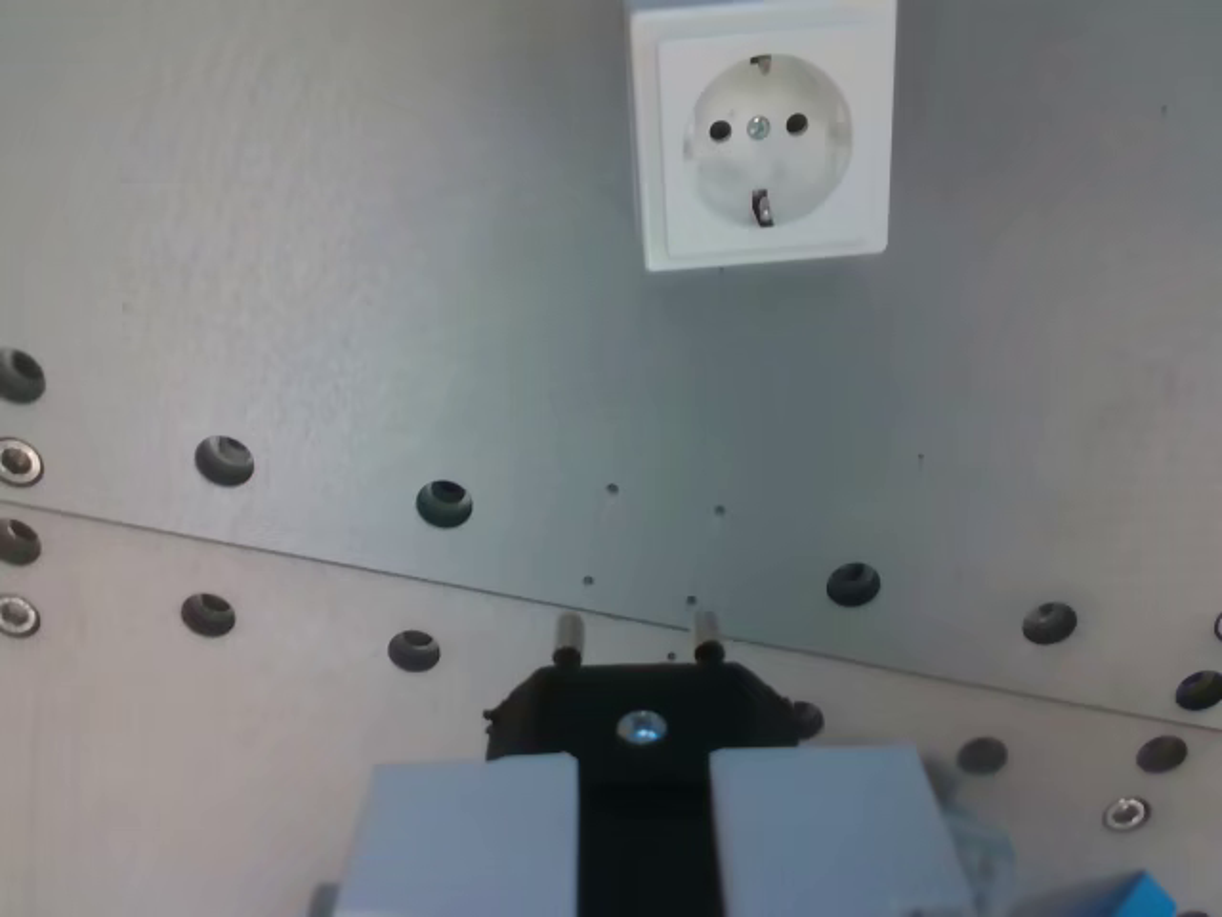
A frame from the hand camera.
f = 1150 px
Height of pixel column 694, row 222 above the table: 5.1 cm
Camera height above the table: 33.0 cm
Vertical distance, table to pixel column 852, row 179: 5.1 cm
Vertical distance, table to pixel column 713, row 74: 5.2 cm
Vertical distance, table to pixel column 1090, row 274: 0.0 cm
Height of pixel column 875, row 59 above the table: 5.2 cm
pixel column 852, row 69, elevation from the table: 5.2 cm
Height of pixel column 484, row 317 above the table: 0.0 cm
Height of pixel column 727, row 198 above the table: 3.9 cm
